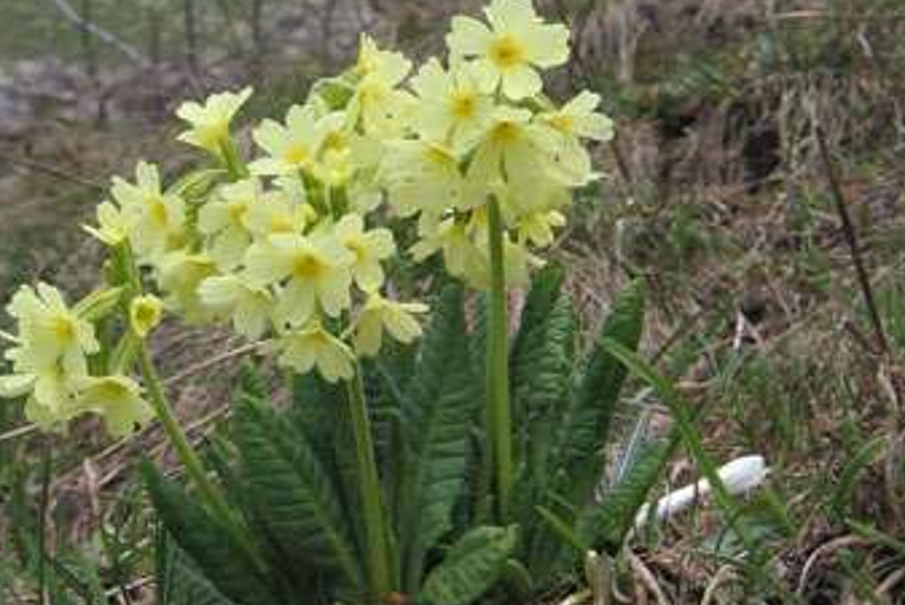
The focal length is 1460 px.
Operator: how long the yellow primrose flower located at (44, 353) is? Answer in a sentence.
Robot: Measured end to end, the yellow primrose flower located at (44, 353) is approximately 2.4 centimeters.
Operator: Tell me how far into the scene the green flower stem located at (498, 361) sits, measured from the camera. Answer in a sentence.
Robot: From the lens, the green flower stem located at (498, 361) is about 25.5 centimeters away.
Operator: How much is the width of the green flower stem located at (498, 361)? Answer in a sentence.
Robot: A grasp on the green flower stem located at (498, 361) requires a jaw opening of about 0.3 centimeters.
Operator: What's the distance to the yellow primrose flower located at (44, 353) from the camera position? Answer in a sentence.
Robot: Measured from the camera, the yellow primrose flower located at (44, 353) is 24.8 centimeters away.
